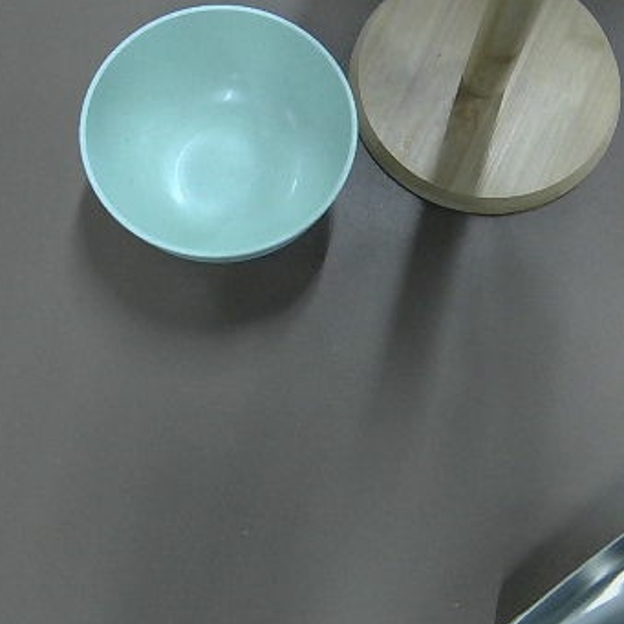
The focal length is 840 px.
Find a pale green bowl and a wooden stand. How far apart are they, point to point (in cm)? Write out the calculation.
Pale green bowl: pixel (218, 130), depth ≈ 45.4 cm
Wooden stand: pixel (484, 72), depth ≈ 43.9 cm
Offset in the image plane ≈ 14.2 cm
Depth offset = 45.4 - 43.9 = 1.5 cm
Total distance = √(offset in the image plane² + depth offset²) = √(14.2² + 1.5²) = 14.3 cm
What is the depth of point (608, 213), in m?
0.46
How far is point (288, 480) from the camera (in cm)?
41.7
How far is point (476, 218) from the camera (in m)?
0.46
